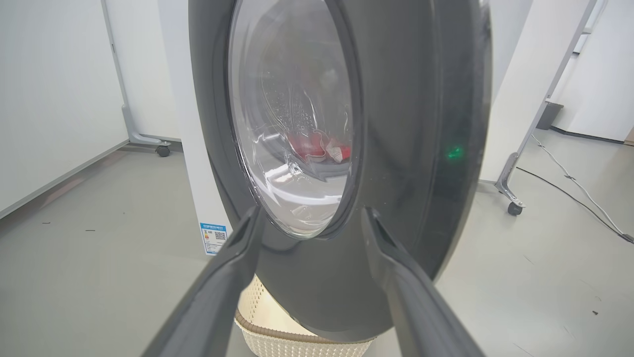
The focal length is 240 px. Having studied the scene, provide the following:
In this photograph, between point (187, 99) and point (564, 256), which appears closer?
point (187, 99)

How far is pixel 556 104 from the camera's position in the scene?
2.07 meters

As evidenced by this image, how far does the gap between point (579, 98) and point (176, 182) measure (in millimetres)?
3082

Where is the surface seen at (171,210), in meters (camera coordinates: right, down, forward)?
(-0.440, 0.114, 0.724)

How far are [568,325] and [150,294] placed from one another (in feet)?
3.12

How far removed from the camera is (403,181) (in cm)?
10.9

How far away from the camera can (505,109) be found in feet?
2.89

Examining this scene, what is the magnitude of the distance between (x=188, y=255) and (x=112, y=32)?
0.78 metres

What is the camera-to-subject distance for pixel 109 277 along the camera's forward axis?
0.52 m

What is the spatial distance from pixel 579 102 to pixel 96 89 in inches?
128.53

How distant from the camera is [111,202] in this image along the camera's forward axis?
2.383 feet

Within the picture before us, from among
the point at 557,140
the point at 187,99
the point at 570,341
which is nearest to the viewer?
the point at 187,99

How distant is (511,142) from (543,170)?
2.165ft

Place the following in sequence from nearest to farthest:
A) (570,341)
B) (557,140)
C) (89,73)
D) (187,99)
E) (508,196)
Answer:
(187,99) < (570,341) < (89,73) < (508,196) < (557,140)

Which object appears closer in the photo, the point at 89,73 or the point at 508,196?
the point at 89,73

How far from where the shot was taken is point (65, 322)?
42.8 centimetres

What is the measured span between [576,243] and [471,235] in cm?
40.0

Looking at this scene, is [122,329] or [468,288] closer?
[122,329]

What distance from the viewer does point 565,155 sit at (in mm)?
1591

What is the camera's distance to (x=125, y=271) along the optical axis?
1.769 ft

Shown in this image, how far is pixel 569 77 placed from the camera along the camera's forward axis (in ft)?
6.69

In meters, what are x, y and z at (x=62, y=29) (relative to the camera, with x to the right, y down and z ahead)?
(-0.713, -0.404, 0.625)

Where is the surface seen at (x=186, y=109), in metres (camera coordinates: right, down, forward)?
(-0.223, -0.109, 0.410)
